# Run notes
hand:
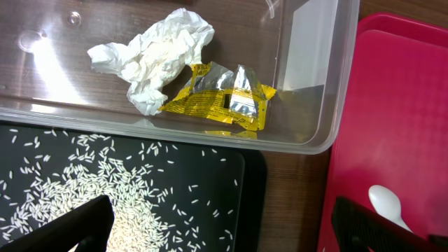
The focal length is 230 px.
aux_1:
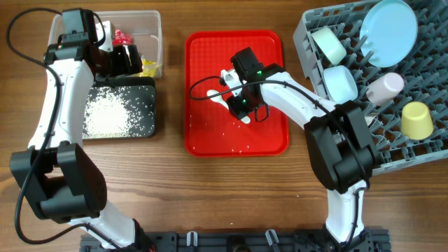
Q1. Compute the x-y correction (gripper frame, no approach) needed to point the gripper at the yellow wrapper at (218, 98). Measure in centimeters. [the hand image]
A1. Left by 0.5 centimetres, then up by 0.8 centimetres.

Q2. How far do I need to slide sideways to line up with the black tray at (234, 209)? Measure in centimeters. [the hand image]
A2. Right by 1.1 centimetres.

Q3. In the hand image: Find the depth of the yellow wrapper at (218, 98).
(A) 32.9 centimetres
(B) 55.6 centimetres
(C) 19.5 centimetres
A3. C

